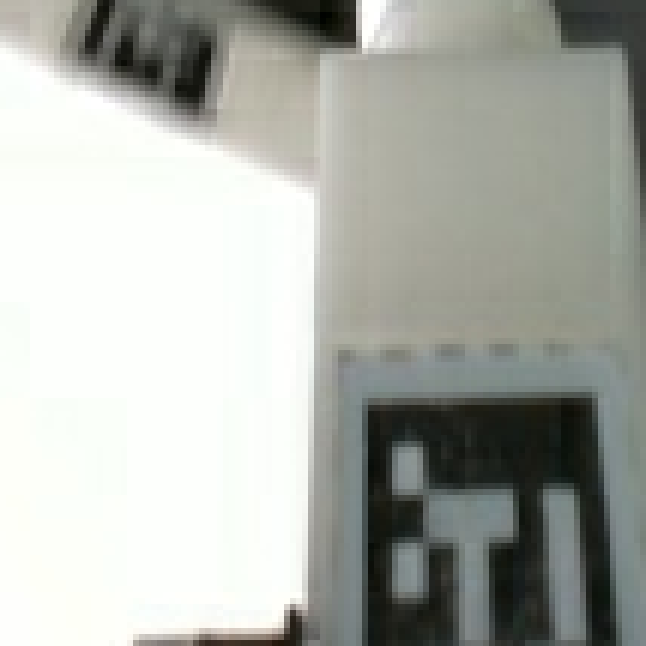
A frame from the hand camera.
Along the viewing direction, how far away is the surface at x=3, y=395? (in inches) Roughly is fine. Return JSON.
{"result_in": 8}

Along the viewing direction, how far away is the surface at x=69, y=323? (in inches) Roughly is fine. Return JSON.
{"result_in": 8}

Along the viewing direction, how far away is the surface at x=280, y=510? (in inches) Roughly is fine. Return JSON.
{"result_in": 8}

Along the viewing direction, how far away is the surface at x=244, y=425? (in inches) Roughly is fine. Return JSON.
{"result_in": 8}

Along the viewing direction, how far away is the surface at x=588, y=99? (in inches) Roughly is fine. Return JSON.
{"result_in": 3}

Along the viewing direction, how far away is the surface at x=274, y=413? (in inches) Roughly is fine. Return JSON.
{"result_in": 8}

